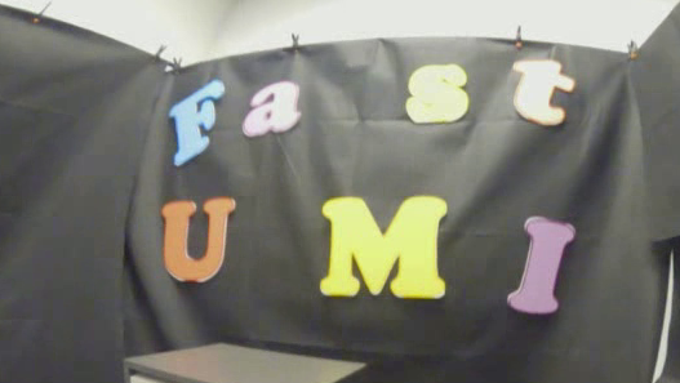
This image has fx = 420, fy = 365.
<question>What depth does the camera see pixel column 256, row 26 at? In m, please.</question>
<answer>1.666 meters.</answer>
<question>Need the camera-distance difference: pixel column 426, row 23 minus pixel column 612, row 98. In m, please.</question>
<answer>0.306 meters.</answer>
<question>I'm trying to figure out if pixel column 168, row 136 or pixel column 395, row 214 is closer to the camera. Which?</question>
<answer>Pixel column 395, row 214.</answer>
